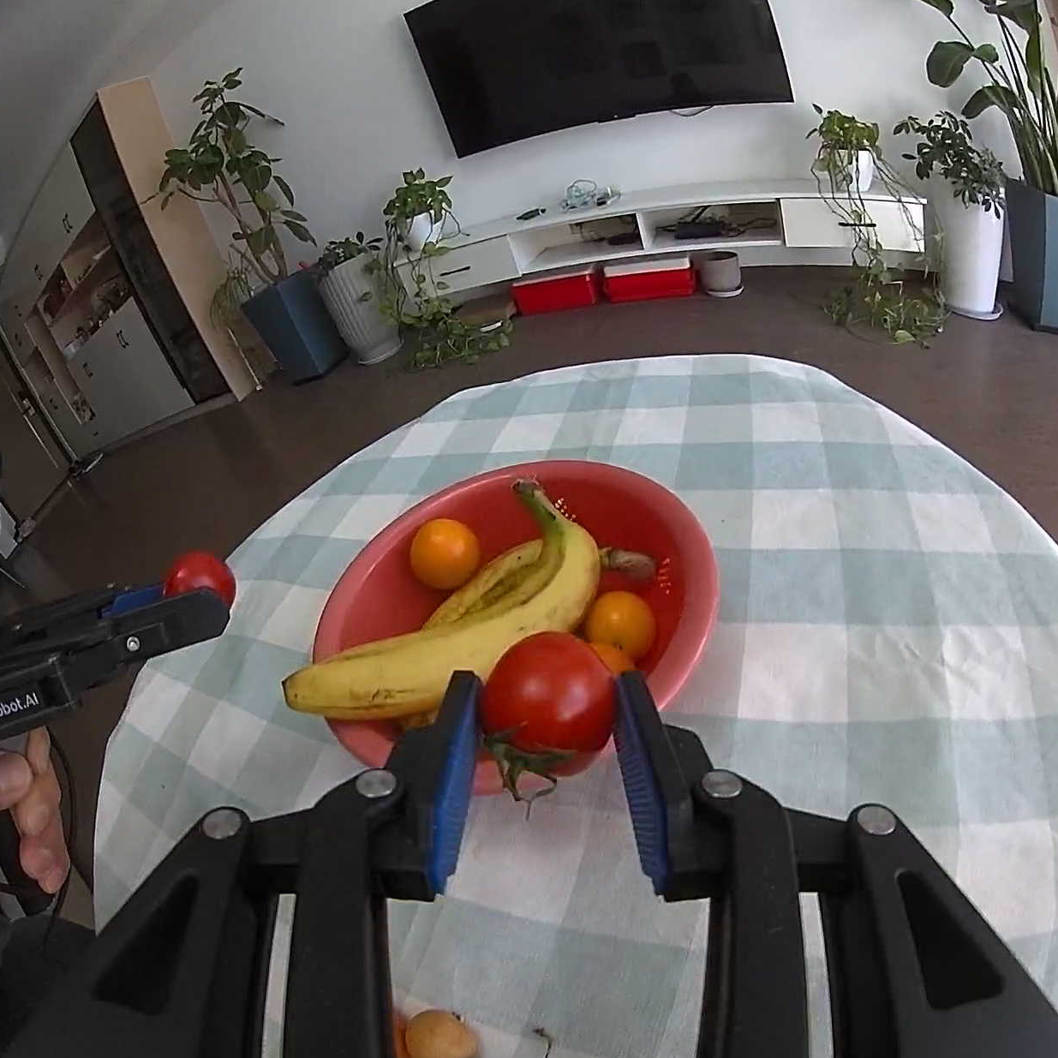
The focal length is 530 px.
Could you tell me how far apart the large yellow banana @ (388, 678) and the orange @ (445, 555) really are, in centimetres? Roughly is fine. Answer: 9 cm.
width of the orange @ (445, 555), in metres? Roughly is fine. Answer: 0.04 m.
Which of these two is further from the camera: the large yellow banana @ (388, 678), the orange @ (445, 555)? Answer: The orange.
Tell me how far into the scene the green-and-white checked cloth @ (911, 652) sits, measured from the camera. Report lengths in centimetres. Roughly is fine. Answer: 21 cm.
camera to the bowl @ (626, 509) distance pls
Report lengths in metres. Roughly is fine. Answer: 0.27 m.
